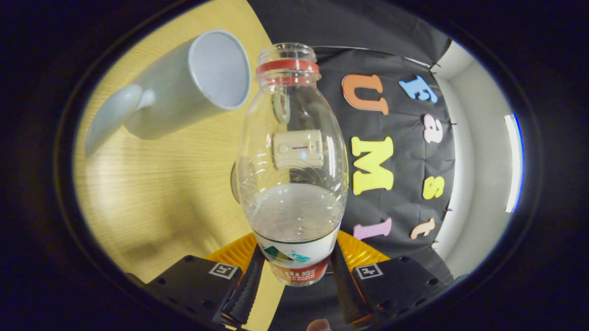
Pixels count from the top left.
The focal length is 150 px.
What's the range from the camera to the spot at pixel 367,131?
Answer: roughly 832 mm
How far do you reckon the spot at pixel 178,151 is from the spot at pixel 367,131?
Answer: roughly 920 mm
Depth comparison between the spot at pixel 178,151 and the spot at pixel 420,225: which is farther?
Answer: the spot at pixel 420,225
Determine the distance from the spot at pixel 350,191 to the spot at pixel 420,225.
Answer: roughly 750 mm
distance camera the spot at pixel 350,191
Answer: roughly 837 mm
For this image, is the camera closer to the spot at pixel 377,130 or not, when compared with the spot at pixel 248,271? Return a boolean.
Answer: false
